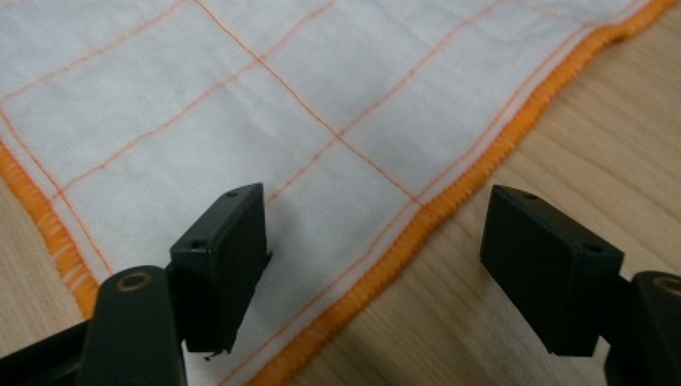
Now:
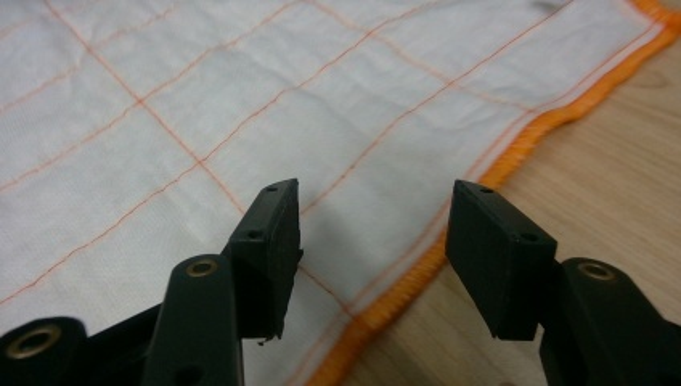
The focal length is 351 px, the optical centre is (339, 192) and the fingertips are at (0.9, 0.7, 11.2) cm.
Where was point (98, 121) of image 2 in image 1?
[146, 12]
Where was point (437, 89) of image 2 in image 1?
[494, 1]
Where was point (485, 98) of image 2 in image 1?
[542, 12]
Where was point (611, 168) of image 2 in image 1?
[654, 85]
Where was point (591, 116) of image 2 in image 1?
[641, 36]
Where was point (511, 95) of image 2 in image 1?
[567, 9]
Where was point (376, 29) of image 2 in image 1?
out of view
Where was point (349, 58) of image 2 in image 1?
out of view
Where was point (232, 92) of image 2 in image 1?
out of view
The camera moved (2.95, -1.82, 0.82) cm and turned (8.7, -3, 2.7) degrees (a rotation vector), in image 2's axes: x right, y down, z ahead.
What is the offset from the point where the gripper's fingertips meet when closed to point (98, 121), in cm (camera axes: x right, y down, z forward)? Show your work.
Match in image 1: (146, 12)
Lens distortion: small
Without the rotation = (146, 12) rotated by (-8.7, 3, -2.7) degrees = (174, 86)
Shift in x = 174 - 98 = 76 px
Pixels from centre = 174 - 339 = -165 px
Depth = (focal length · move right - pixels from centre · move ahead) / shift = (351 · 2.95 - (-165) · 0.82) / 76 = (1035.45 - (-135.3)) / 76 = 1170.75 / 76 = 15.4 cm
Right of the camera ≈ -10.7 cm
Down from the camera ≈ -3.2 cm
Offset = (right, down, depth) - fingertips = (-10.7, -3.2, 15.4) - (0.9, 0.7, 11.2) = (-11.6, -3.9, 4.2) cm
Between the fingers? no
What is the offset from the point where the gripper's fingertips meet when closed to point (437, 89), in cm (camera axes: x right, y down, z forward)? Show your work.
Match in image 1: (494, 1)
Lens distortion: small
Without the rotation = (494, 1) rotated by (-8.7, 3, -2.7) degrees = (497, 55)
Shift in x = 497 - 437 = 60 px
Pixels from centre = 497 - 339 = 158 px
Depth = (focal length · move right - pixels from centre · move ahead) / shift = (351 · 2.95 - 158 · 0.82) / 60 = (1035.45 - 129.56) / 60 = 905.89 / 60 = 15.1 cm
Right of the camera = (x - centre x) · depth / focal length = (437 - 339) · 15.1 / 351 = 4.2 cm
Down from the camera = (y - centre y) · depth / focal length = (89 - 192) · 15.1 / 351 = -4.4 cm
Offset = (right, down, depth) - fingertips = (4.2, -4.4, 15.1) - (0.9, 0.7, 11.2) = (3.3, -5.1, 3.9) cm
Between the fingers? no
